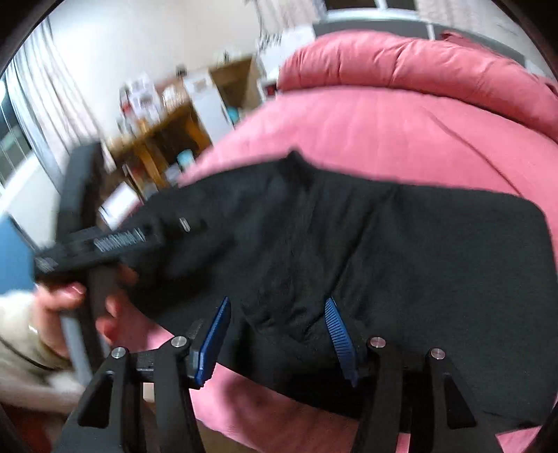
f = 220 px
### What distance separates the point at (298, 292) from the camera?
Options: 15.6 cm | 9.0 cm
15.6 cm

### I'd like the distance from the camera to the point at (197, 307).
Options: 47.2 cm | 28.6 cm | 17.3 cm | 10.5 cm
17.3 cm

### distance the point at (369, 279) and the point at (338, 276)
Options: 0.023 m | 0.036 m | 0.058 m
0.023 m

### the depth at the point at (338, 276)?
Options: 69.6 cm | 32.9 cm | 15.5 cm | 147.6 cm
15.5 cm

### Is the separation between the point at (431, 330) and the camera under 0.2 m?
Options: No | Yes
Yes

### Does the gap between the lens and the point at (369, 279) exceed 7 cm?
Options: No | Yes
Yes

